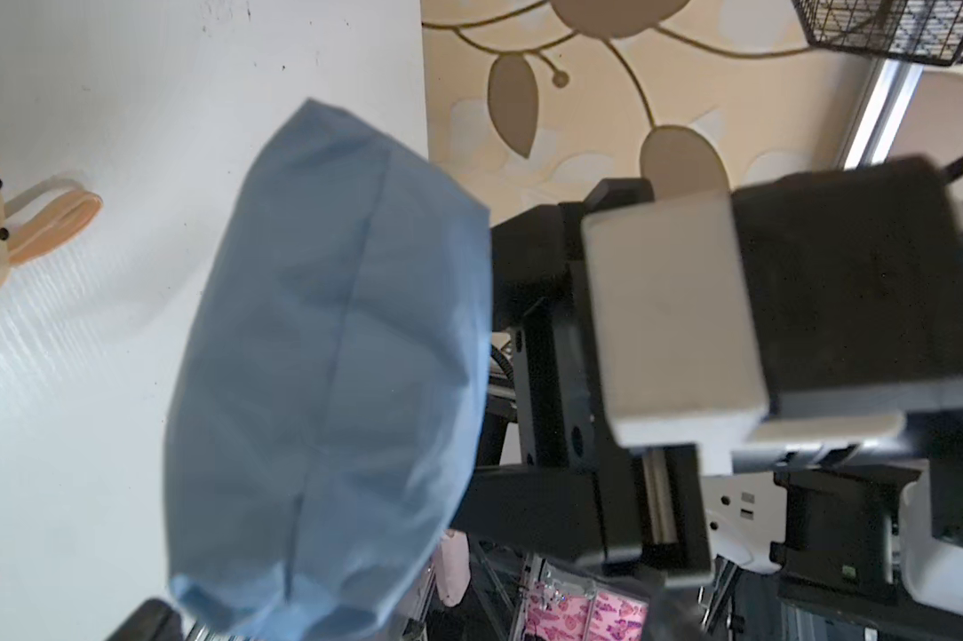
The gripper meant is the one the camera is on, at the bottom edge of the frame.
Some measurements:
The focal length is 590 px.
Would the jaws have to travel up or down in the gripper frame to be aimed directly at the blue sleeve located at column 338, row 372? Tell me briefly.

It's up in the gripper's frame.

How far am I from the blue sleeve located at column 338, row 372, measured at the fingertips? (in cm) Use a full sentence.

Measured at the fingertips, my distance to the blue sleeve located at column 338, row 372 is 4.3 cm.

